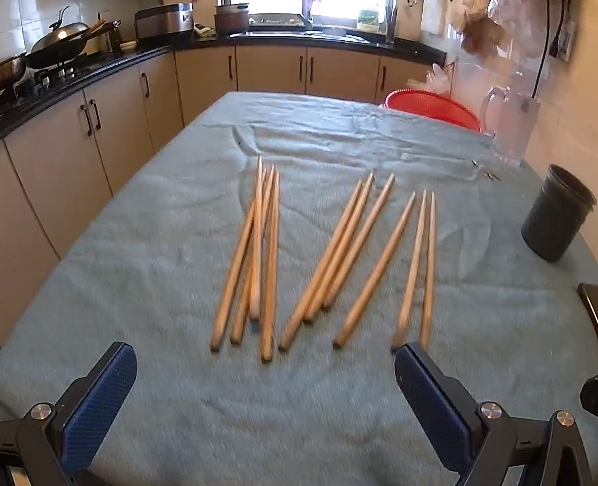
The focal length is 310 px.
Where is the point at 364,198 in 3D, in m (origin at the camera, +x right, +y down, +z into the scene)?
(0.074, -0.050, 0.335)

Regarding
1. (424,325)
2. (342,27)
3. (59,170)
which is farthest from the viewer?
(342,27)

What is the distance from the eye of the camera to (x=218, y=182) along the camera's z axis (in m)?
0.343

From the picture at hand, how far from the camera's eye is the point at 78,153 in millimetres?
843

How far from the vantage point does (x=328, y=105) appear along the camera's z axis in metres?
0.597

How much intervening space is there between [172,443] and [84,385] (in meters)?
0.103

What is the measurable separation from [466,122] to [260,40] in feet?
3.461

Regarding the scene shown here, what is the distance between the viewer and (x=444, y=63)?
1.236m

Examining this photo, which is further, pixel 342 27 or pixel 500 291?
pixel 342 27

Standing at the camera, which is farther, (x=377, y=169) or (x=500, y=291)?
(x=377, y=169)

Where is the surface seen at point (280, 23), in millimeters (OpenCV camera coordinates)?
(-76, -1466, 1646)

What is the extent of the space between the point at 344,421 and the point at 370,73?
1573mm

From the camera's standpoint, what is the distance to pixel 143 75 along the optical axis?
1.131 m

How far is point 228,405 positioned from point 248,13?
2076 mm

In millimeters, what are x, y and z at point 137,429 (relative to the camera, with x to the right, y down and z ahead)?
(-96, 114, 141)

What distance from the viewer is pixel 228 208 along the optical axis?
308 millimetres

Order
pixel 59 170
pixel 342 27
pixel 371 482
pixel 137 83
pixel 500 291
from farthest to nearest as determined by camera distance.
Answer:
pixel 342 27
pixel 137 83
pixel 59 170
pixel 500 291
pixel 371 482

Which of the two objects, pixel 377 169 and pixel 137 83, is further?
pixel 137 83

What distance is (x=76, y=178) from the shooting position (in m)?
0.857

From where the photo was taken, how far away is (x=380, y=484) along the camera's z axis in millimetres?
132

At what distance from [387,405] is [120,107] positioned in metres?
1.351

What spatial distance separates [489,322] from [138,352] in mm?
285

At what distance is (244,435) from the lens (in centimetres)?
15.1
